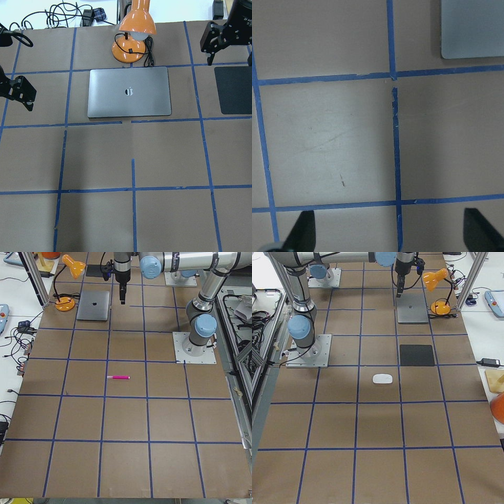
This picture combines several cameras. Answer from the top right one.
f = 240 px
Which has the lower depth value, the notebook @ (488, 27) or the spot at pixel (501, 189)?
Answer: The closer one is the notebook @ (488, 27).
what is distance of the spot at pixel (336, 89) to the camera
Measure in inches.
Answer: Close to 17in.
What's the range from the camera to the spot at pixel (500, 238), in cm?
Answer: Its depth is about 11cm.
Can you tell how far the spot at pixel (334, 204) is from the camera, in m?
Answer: Somewhere near 0.46m.
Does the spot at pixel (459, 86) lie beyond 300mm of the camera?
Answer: yes
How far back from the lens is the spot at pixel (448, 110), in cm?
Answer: I'd estimate 44cm.
